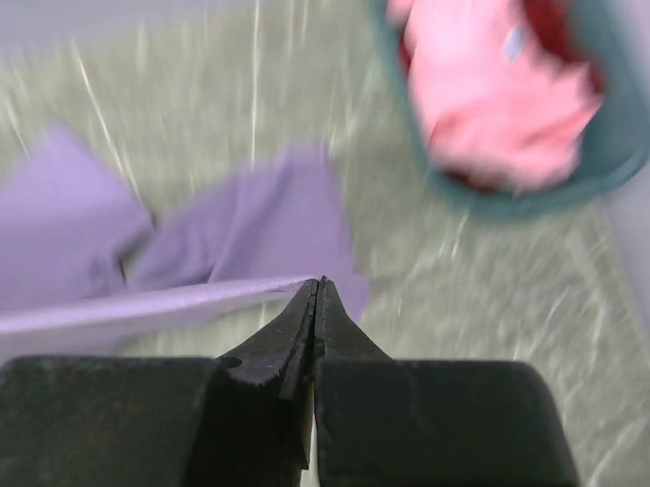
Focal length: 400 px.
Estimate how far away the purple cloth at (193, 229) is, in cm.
47.7
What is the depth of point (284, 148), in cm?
48.4
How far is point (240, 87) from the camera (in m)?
0.495
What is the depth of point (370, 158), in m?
0.482
